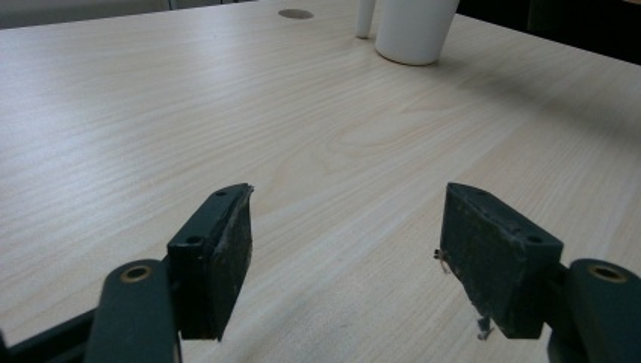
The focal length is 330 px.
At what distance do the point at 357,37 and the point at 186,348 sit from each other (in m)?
0.38

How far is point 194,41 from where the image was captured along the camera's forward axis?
1.101 feet

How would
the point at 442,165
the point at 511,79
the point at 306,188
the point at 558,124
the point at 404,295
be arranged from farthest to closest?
the point at 511,79, the point at 558,124, the point at 442,165, the point at 306,188, the point at 404,295

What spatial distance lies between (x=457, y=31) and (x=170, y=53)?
1.238 feet

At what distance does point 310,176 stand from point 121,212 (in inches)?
3.86

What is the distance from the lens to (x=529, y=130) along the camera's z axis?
0.852 feet

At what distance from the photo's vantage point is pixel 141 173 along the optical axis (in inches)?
7.06

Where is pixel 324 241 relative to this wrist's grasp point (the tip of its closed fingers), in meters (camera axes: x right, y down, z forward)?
(-0.008, 0.021, 0.043)

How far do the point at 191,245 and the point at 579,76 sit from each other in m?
0.46

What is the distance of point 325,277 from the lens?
141 mm

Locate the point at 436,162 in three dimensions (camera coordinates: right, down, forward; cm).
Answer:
(7.5, -1.3, 21.4)

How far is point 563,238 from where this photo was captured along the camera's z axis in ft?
0.57

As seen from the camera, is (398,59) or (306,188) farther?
(398,59)

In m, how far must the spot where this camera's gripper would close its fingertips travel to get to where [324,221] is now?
0.05

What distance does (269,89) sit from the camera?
10.57 inches

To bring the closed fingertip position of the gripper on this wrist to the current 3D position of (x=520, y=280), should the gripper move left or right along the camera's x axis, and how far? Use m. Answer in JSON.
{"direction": "right", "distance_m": 0.032}

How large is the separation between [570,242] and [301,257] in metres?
0.14

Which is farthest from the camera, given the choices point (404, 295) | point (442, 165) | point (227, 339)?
point (442, 165)

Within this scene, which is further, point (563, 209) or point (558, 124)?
point (558, 124)

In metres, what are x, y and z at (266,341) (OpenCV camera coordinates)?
(-0.020, 0.058, 0.119)

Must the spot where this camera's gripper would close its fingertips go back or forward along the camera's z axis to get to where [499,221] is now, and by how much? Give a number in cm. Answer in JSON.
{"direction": "back", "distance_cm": 3.8}

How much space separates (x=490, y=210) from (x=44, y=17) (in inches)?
63.22

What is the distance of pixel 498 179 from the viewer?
0.680 feet

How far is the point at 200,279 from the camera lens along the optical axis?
0.07m

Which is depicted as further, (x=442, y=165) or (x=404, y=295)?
(x=442, y=165)

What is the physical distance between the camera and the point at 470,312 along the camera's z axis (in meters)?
0.14

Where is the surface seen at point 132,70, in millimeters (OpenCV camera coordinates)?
(-157, -93, 273)
